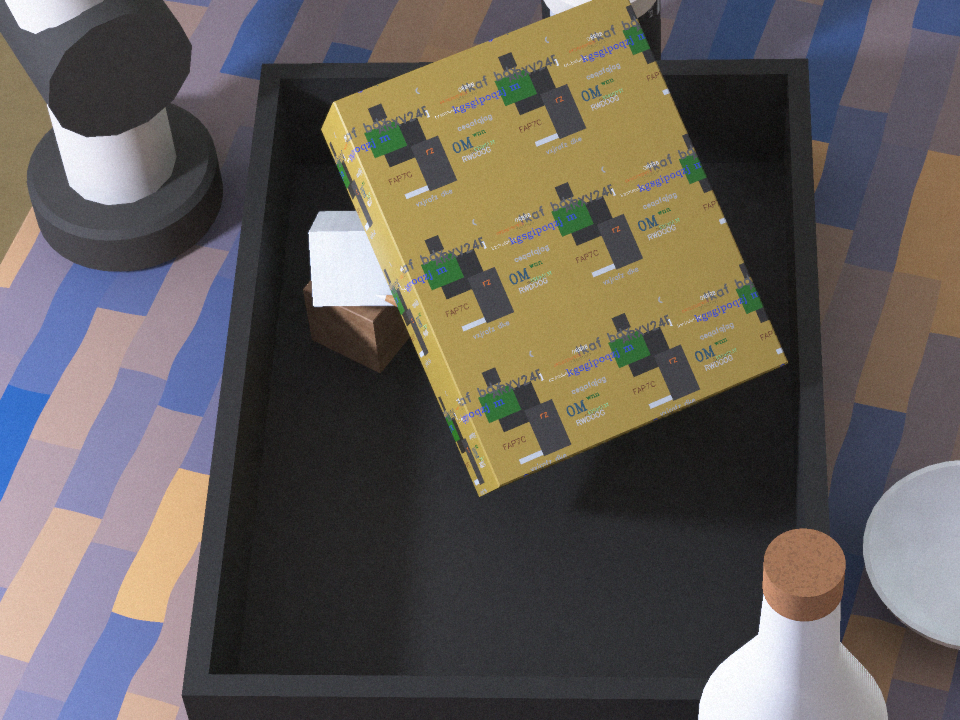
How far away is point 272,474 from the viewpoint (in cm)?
137.1

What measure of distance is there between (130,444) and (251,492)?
88 millimetres

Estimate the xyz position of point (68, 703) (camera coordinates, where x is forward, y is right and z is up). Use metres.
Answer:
(1.298, -0.203, -0.170)

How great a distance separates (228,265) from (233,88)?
0.443 feet

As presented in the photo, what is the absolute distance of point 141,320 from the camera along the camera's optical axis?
144.2 cm

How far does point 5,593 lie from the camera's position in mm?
1339

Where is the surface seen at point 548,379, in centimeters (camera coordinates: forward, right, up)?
(126.4, 3.3, -0.9)

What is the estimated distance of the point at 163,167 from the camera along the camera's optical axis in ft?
4.751

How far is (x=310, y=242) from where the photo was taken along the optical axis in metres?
1.341

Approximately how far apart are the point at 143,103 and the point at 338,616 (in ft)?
0.953

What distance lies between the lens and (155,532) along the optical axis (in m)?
1.357

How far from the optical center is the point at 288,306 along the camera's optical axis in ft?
4.720

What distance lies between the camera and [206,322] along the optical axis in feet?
4.721

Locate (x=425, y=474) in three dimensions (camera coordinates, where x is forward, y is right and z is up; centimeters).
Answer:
(136.5, -2.8, -6.0)

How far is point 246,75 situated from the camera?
155.1 cm

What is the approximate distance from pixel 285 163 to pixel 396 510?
0.743 feet

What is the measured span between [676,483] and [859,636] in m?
0.127

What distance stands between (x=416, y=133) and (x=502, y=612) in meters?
0.243
